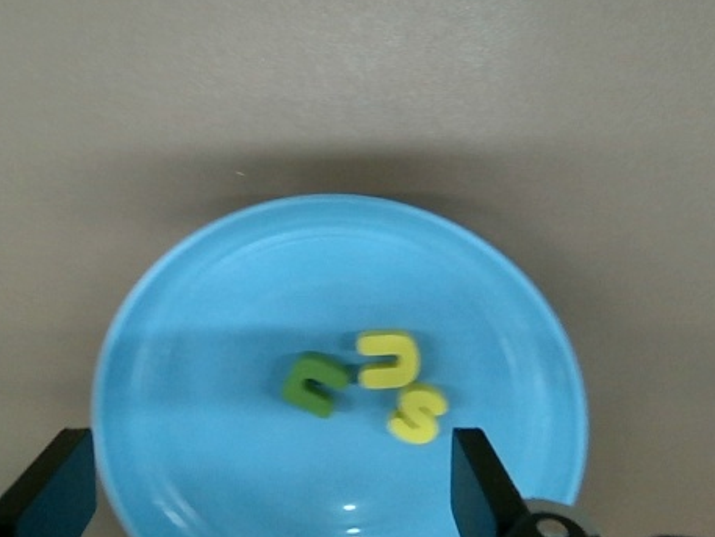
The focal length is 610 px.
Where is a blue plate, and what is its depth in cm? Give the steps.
Pixel: (199, 456)
Opposite edges: (94, 388), (582, 388)
Size in the image = 582 − 94 = 488 px
Real size ≈ 19.1 cm
Depth = focal length × real size / size in the image = 610 × 19.1 / 488 = 23.9 cm
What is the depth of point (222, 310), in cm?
25.1
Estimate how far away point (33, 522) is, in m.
0.12
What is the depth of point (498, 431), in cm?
25.0
